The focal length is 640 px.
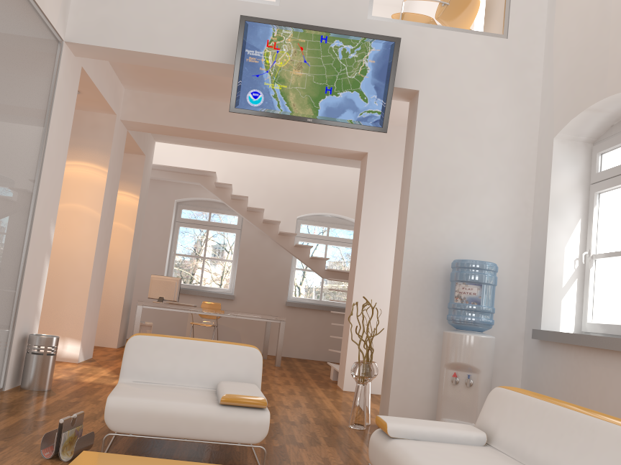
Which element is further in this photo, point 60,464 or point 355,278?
point 355,278

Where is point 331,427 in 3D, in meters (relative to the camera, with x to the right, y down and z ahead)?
(0.17, 1.61, 5.28)

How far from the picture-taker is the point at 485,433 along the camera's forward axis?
3.36 m

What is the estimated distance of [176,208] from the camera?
12.1 meters

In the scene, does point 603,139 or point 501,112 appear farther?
point 501,112

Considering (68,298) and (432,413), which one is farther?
(68,298)

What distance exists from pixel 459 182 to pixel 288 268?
651 cm

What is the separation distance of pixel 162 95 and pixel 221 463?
5.41 metres

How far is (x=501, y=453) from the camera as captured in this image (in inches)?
125

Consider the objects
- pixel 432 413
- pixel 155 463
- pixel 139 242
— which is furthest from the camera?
pixel 139 242

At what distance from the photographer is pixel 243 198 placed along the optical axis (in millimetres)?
10893

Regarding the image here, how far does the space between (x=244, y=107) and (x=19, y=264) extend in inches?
89.5

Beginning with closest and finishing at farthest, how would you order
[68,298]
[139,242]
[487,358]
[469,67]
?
[487,358], [469,67], [68,298], [139,242]

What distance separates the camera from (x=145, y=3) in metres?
5.57

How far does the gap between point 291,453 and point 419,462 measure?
158 centimetres

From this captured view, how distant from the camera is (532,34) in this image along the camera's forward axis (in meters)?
5.89

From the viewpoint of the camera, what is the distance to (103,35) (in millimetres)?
5503

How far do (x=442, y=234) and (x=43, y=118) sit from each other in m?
3.54

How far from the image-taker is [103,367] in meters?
7.25

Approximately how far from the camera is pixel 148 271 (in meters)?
11.6

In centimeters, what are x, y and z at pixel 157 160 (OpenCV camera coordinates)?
(-286, -134, 1183)

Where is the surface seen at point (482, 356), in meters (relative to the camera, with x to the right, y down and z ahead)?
(1.35, 0.97, 5.07)

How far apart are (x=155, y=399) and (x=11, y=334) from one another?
2230 millimetres
